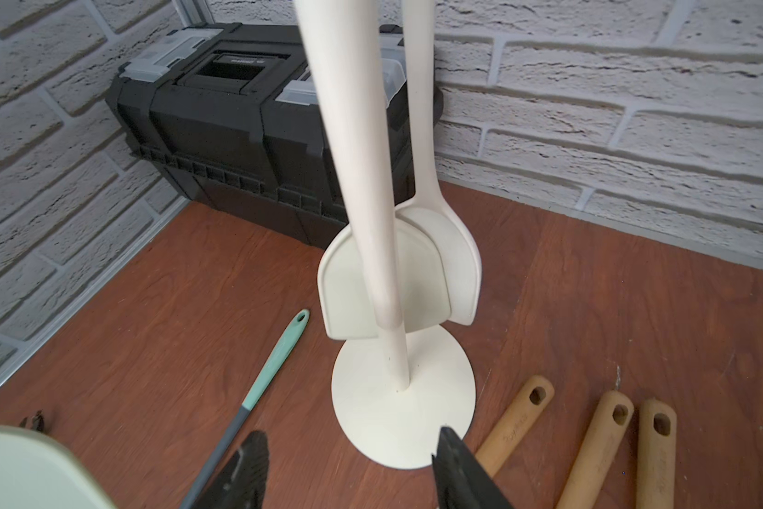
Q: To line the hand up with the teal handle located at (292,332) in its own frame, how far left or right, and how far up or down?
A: left: 7.0 cm / down: 12.8 cm
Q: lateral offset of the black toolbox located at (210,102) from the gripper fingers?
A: left: 15.5 cm
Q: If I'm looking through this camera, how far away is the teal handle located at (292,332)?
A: ~35.3 cm
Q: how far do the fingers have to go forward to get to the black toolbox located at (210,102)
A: ~30.8 cm
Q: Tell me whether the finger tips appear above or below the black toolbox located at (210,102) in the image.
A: below
